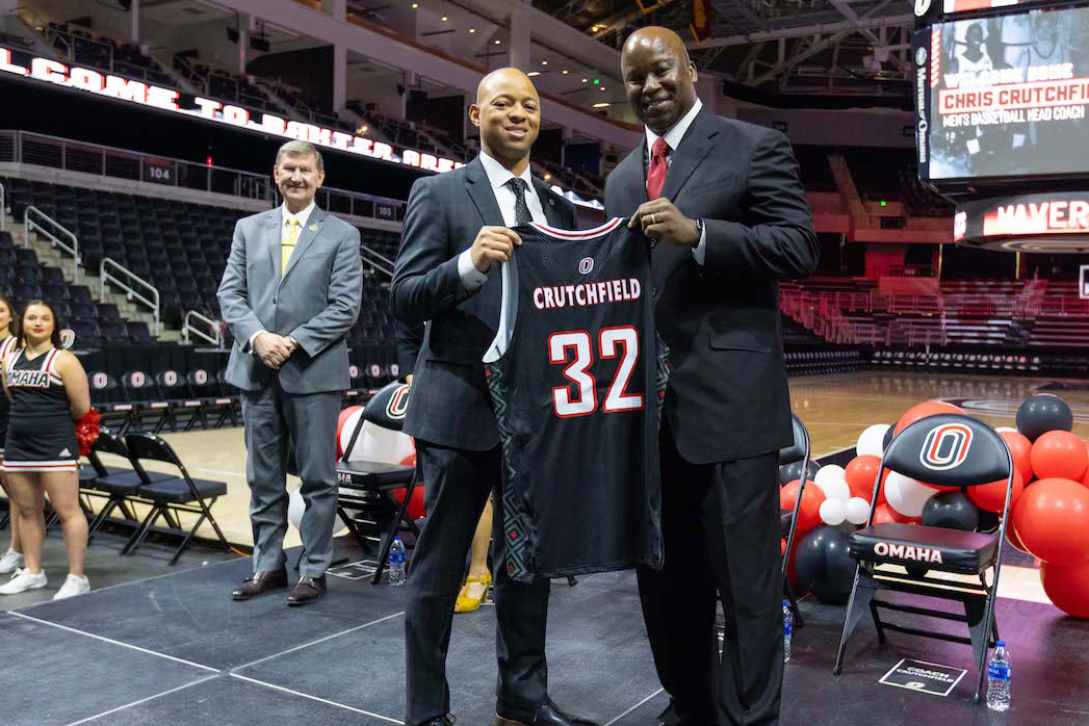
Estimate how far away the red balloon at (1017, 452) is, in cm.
406.6
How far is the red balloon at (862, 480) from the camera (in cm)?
436.7
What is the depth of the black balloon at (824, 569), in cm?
387.7
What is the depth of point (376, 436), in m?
5.070
